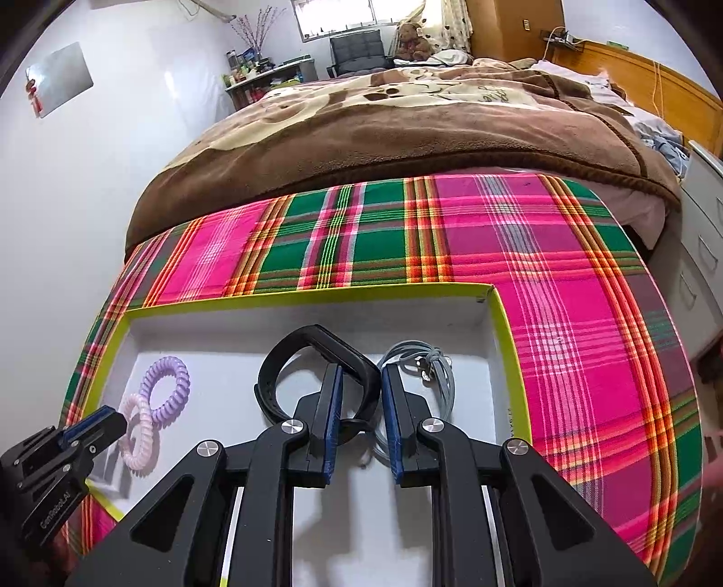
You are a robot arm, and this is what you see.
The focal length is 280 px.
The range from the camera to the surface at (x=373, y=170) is 503 mm.
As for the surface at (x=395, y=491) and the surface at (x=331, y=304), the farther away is the surface at (x=331, y=304).
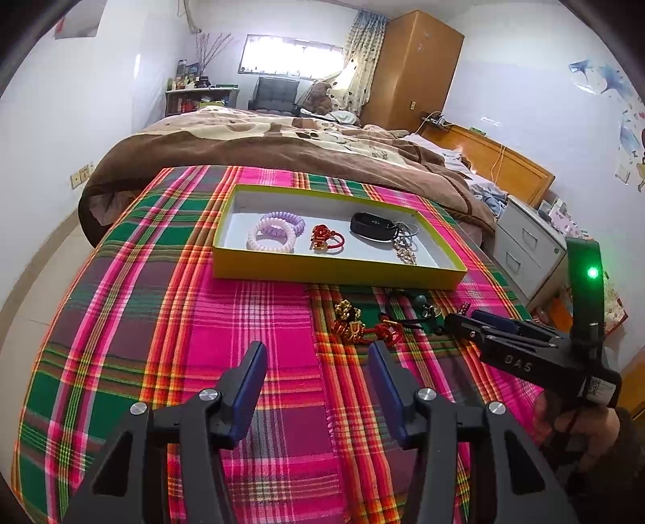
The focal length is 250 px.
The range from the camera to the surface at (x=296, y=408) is 146 mm.
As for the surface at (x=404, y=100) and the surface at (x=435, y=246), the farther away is the surface at (x=404, y=100).
